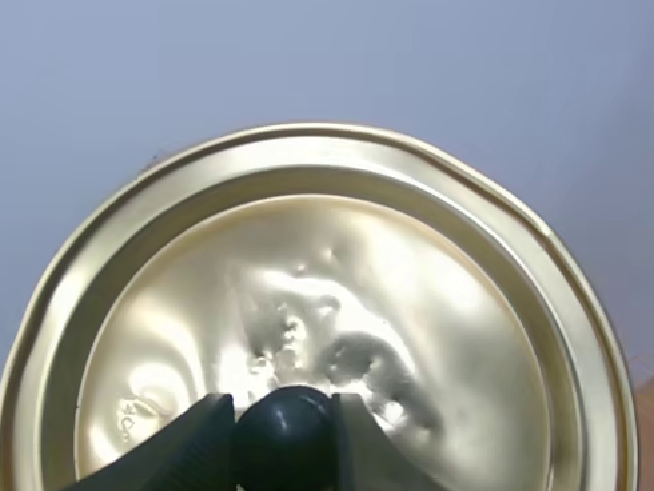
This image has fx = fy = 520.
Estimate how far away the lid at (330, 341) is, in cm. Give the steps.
Real size ≈ 15.8 cm
Edges: (33, 297), (629, 386)
Size in the image = √((629 − 33)² + (386 − 297)²) = 603 px
Distance from the camera = focal length × real size / size in the image = 520 × 15.8 / 603 = 13.6 cm
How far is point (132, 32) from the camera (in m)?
0.216
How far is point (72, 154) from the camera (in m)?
0.231
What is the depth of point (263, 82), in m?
0.245
